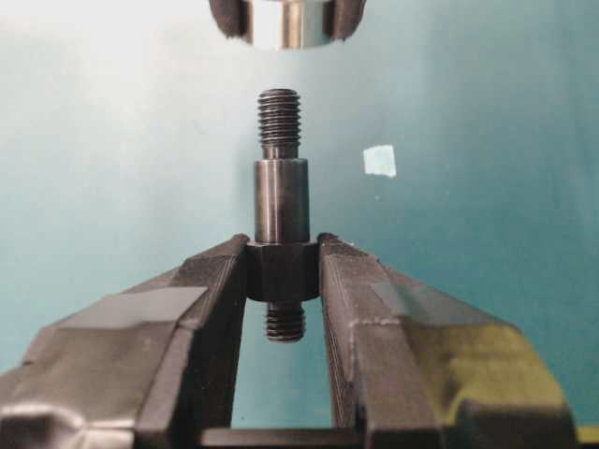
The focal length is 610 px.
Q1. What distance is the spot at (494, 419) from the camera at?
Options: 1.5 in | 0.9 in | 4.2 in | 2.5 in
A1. 2.5 in

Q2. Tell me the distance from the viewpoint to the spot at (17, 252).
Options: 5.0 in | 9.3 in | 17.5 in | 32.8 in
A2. 9.3 in

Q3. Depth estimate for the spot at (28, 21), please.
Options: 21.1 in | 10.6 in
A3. 10.6 in

